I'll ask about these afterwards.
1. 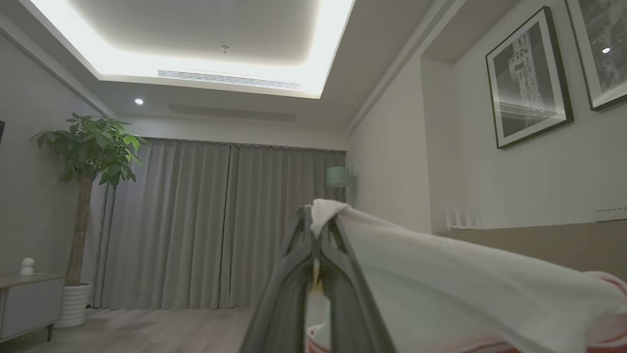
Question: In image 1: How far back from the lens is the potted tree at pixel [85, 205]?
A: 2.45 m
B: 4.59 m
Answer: A

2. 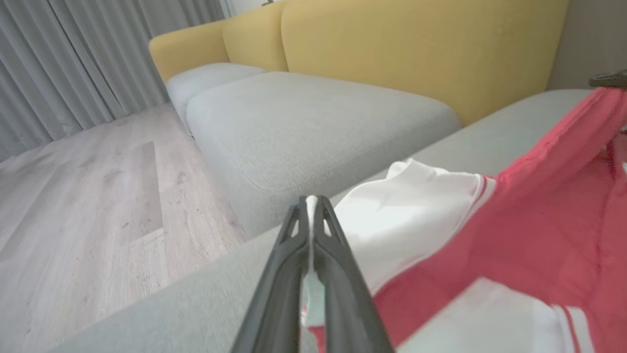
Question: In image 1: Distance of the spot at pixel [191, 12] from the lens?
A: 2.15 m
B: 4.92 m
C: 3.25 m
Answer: A

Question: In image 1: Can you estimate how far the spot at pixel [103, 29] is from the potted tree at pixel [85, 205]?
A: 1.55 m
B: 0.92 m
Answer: A

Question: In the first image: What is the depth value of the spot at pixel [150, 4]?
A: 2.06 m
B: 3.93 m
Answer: A

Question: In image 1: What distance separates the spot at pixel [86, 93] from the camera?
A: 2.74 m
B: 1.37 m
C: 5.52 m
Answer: A

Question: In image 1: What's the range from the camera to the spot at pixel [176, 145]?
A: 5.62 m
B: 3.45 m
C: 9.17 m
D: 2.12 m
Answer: B

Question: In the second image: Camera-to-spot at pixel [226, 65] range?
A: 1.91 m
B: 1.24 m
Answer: A

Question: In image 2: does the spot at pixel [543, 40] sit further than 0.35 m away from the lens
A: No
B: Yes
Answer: B

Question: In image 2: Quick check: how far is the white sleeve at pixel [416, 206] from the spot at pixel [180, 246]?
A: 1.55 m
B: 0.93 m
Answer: B

